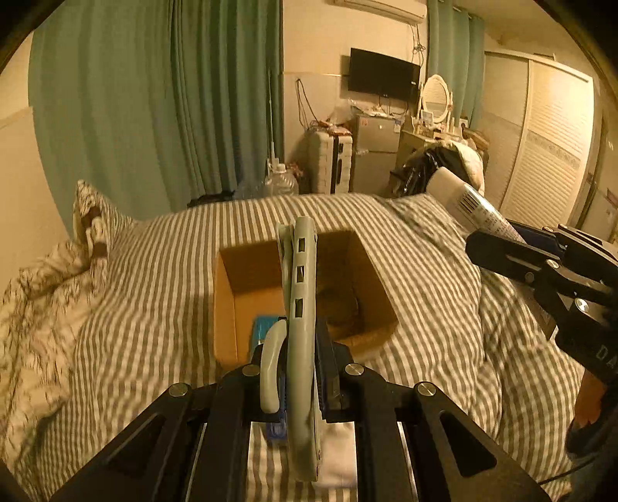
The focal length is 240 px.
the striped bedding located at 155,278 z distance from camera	17.2 inches.
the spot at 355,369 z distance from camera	3.1 inches.
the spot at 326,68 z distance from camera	60.1 inches.
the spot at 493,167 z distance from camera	69.1 inches.
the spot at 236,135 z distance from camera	73.1 inches.
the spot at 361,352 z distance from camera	10.8 inches.
